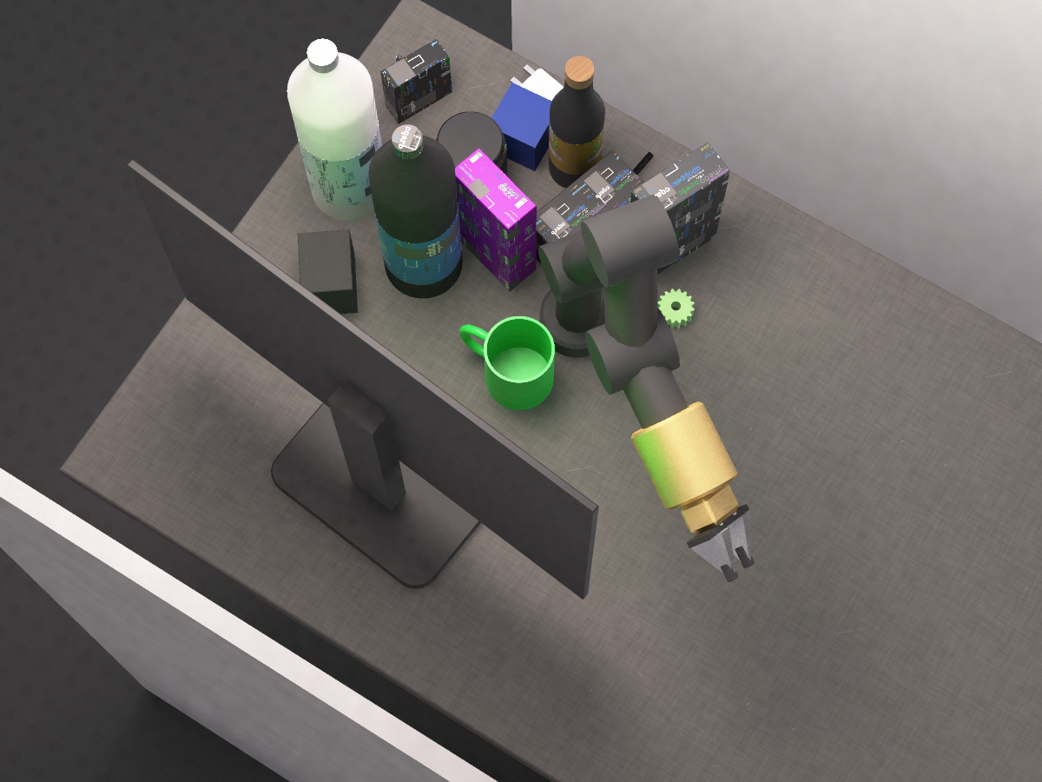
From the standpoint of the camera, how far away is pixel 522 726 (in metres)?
2.023

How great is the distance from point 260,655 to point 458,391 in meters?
0.621

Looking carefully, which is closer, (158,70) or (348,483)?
(348,483)

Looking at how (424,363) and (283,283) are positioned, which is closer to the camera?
(283,283)

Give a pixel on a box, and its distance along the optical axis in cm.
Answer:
(329, 268), 211.6 cm

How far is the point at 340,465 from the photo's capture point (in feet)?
6.910

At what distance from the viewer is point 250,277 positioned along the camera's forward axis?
69.77 inches

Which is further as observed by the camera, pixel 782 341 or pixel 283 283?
pixel 782 341

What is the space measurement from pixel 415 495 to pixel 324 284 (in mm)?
249

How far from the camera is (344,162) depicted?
2.070 metres

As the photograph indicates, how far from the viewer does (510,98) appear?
2193 millimetres

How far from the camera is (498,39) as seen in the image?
10.700 feet

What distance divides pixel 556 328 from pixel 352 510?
0.296m

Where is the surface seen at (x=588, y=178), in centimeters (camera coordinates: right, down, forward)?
(7.4, -23.3, 214.1)

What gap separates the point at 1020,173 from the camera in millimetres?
2372

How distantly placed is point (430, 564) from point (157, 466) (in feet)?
1.047

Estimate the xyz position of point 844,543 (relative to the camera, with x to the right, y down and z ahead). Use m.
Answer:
(0.346, 0.163, 2.086)

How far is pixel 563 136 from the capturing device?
2.105 m
